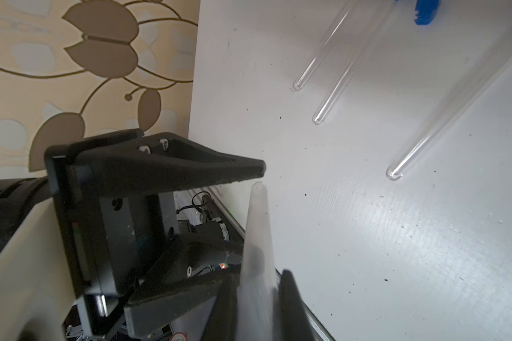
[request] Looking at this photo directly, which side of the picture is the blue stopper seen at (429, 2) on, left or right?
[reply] Right.
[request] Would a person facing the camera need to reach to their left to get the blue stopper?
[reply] Yes.
